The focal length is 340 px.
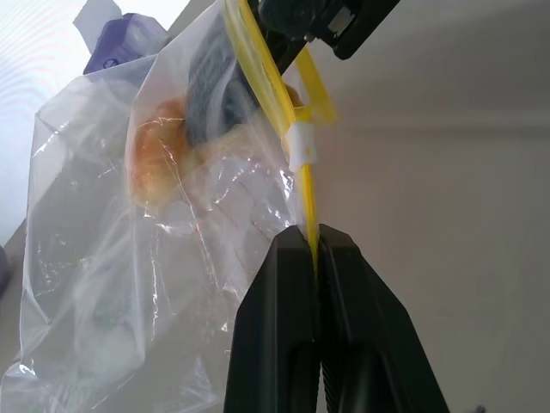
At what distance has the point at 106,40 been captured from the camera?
45.3 cm

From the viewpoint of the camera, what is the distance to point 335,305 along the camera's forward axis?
0.065 metres

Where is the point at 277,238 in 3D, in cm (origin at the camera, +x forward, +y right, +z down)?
(8.1, 0.1, 0.7)

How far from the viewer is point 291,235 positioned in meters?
0.084

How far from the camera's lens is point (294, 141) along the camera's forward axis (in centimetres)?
8.7

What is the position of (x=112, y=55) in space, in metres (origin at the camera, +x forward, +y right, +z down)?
(0.456, -0.220, -0.210)

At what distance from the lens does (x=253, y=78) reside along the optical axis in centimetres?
11.2

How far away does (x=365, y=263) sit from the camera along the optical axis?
0.072 meters

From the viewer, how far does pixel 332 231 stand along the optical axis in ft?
0.274

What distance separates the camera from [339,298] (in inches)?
2.55

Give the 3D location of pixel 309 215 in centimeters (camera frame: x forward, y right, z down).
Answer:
(8.4, 0.9, 0.2)

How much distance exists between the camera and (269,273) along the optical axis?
71 millimetres
